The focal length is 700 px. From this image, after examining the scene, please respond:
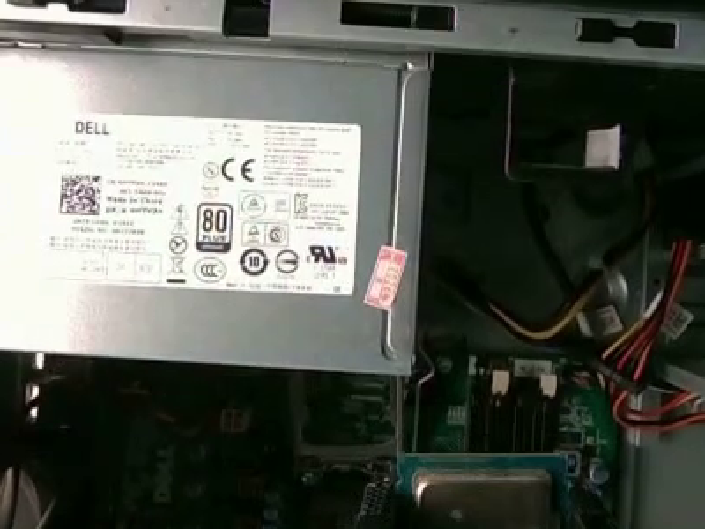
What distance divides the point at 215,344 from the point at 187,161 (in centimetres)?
4.6

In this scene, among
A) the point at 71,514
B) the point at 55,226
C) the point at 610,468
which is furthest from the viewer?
the point at 610,468

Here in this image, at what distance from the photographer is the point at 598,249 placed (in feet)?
1.037

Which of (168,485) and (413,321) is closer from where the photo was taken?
(413,321)

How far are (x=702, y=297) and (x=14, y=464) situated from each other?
0.912 feet

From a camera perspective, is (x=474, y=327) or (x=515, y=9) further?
(x=474, y=327)

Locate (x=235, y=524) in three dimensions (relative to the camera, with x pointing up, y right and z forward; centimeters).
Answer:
(-11.5, -5.1, 31.7)

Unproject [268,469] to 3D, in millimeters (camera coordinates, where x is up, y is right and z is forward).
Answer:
(-91, -37, 318)

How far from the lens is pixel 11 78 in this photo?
182 mm

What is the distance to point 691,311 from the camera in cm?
30.4

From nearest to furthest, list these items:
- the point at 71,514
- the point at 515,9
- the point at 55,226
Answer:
the point at 515,9
the point at 55,226
the point at 71,514

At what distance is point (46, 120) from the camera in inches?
7.15

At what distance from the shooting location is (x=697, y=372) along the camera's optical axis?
25.5 cm

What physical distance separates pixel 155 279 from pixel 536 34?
0.110 metres

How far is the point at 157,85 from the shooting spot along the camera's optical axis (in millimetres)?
179

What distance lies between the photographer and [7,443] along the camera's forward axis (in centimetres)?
23.5

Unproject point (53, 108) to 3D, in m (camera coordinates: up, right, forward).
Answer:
(0.039, -0.074, 0.181)

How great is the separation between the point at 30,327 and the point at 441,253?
0.185m

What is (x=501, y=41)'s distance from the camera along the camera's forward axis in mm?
162

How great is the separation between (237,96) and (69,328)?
0.071m

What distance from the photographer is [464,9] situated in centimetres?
16.2

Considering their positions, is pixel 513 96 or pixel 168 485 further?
pixel 168 485

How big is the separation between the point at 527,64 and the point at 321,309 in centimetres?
7.9
